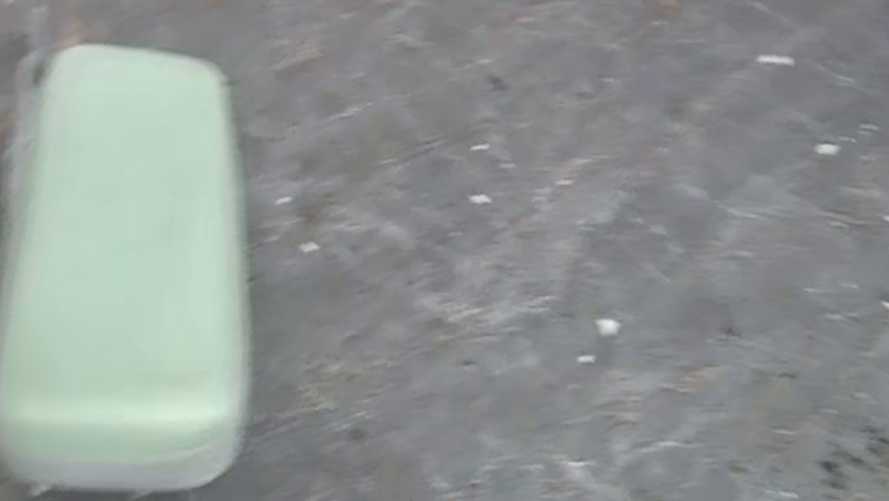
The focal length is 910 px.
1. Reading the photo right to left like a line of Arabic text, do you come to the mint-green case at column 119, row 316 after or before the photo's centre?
after
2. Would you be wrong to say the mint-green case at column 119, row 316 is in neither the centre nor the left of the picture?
yes
